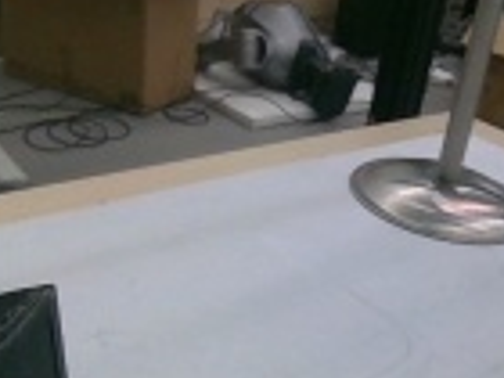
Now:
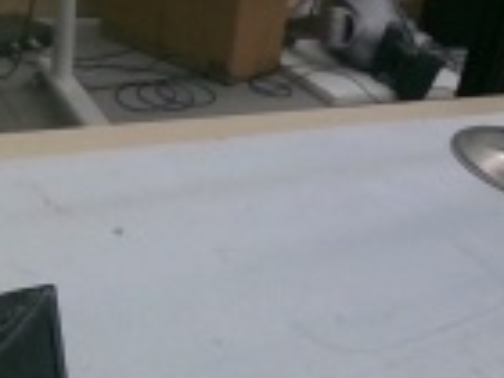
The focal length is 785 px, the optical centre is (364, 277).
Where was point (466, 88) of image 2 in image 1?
[379, 102]
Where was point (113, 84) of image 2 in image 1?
[21, 125]
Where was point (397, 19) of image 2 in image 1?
[309, 36]
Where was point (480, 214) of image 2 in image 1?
[380, 257]
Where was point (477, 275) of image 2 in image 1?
[376, 328]
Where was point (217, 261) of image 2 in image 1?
[95, 347]
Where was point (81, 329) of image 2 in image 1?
out of view
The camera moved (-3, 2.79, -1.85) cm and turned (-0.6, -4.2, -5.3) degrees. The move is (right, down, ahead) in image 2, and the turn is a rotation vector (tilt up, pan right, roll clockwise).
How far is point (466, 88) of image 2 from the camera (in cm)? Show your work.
Match in image 1: (379, 102)
Lens distortion: small
Without the rotation = (379, 102) rotated by (0.6, 4.2, 5.3) degrees = (453, 97)
Disparity in x = 453 - 466 = -13 px
Pixels from centre = 453 - 364 = 89 px
Depth = (focal length * move right - pixels from centre * move ahead) / disparity = (785 * (-3) - 89 * (-1.85)) / (-13) = (-2355 - (-164.65)) / (-13) = -2190.35 / (-13) = 168.5 cm
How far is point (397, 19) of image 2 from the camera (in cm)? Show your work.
Match in image 1: (309, 36)
Lens distortion: small
Without the rotation = (309, 36) rotated by (0.6, 4.2, 5.3) degrees = (389, 26)
Disparity in x = 389 - 397 = -8 px, too small to triangulate
Estimated depth ≈ 274.1 cm
